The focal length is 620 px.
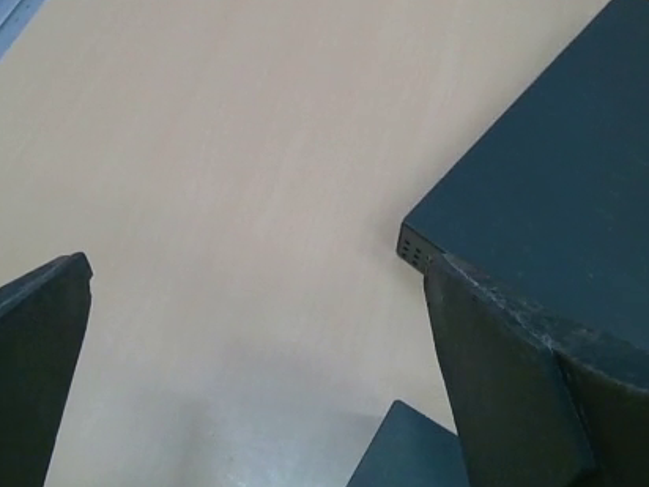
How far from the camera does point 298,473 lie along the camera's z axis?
20.1 cm

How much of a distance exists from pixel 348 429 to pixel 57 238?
13.5 cm

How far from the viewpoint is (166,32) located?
0.293m

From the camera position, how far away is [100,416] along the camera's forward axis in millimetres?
209

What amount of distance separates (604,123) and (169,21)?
0.203 metres

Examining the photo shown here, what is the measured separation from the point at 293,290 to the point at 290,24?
5.48 inches

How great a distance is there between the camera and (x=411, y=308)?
22.6 cm

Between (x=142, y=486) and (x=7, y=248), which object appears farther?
(x=7, y=248)

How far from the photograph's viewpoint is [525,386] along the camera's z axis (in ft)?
0.315

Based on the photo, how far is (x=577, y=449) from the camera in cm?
8.1

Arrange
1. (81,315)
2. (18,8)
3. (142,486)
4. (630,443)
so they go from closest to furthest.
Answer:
(630,443), (81,315), (142,486), (18,8)

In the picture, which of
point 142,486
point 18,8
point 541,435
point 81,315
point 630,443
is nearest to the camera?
point 630,443

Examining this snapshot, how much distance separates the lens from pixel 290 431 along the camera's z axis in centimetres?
20.7

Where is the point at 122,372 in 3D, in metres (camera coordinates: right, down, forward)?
(-0.071, 0.045, 0.216)

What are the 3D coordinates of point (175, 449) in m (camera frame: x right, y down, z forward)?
(-0.049, 0.068, 0.204)

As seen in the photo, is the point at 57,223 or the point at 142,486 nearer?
the point at 142,486

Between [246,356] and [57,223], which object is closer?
[246,356]

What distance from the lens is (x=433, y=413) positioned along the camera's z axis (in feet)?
0.686

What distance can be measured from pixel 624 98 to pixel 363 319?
129 millimetres

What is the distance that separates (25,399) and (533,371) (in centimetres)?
8.9

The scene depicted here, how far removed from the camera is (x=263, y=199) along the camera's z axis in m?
0.248

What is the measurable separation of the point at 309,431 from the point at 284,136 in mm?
121

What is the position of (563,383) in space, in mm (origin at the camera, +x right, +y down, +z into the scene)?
(31, 18, 84)
